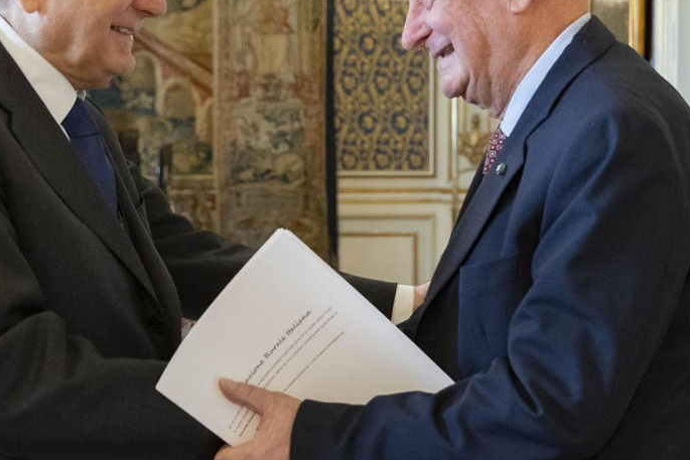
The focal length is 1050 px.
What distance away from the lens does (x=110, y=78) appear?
183 cm

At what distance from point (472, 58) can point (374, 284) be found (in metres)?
0.73

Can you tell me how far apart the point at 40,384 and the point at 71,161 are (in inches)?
13.8

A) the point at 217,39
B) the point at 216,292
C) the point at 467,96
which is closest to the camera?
the point at 467,96

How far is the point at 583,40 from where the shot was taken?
5.20 feet

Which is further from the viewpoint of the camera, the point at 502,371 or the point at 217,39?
the point at 217,39

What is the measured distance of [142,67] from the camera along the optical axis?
7216 mm

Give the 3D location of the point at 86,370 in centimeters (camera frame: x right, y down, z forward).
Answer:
(-36, 19, 146)

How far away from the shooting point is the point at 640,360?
4.56ft

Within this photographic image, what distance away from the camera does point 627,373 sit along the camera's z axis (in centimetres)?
138

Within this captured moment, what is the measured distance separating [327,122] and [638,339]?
5915 mm

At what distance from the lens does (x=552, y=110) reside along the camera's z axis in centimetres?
153

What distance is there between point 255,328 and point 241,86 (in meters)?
5.76

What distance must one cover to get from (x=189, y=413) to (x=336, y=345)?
0.24 meters

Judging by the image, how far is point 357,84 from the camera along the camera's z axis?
7.22 metres

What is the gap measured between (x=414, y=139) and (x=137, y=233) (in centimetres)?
558

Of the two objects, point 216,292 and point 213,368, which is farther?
point 216,292

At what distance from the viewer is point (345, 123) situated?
724 centimetres

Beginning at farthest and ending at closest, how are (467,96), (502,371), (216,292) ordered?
(216,292)
(467,96)
(502,371)

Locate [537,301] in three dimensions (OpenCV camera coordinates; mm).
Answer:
(253, 93, 1405)

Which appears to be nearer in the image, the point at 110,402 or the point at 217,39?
the point at 110,402

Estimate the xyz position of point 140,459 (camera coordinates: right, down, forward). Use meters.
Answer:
(-0.29, 0.33, 1.51)

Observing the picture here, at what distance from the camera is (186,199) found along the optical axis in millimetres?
7273
